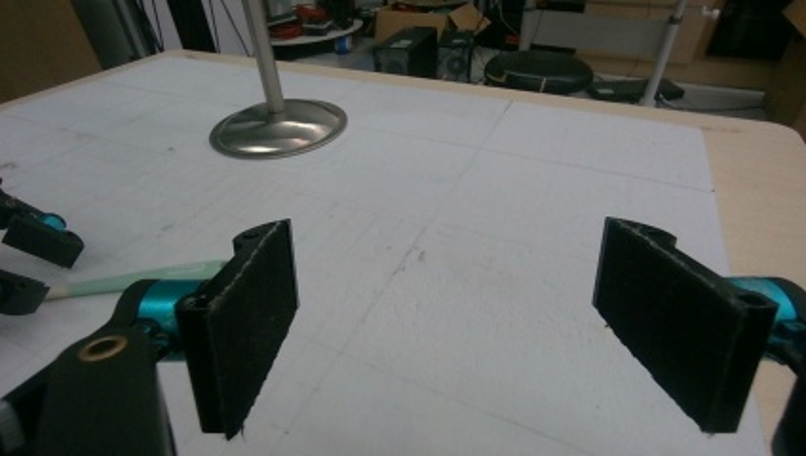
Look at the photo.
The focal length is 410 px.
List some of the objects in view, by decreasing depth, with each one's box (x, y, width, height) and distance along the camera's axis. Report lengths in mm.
- cardboard box: [374, 6, 75, 38], 2699 mm
- black computer case: [437, 30, 36, 52], 1819 mm
- black computer case: [373, 27, 64, 51], 1795 mm
- silver metal stand: [641, 0, 45, 106], 1587 mm
- cardboard box: [0, 0, 101, 103], 1548 mm
- black round stool: [485, 49, 108, 46], 1189 mm
- silver metal stand: [209, 0, 139, 158], 430 mm
- pale green plastic stick: [46, 260, 180, 40], 275 mm

